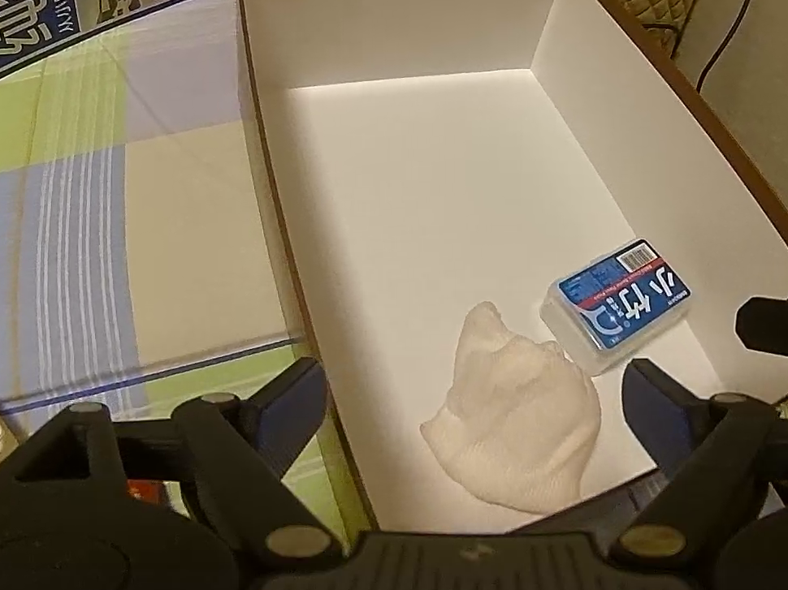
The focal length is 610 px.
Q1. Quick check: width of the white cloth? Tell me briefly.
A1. It's about 7.7 cm across.

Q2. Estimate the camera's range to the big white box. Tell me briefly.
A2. It's 41.8 cm away.

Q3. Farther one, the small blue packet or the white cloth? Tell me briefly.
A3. The small blue packet.

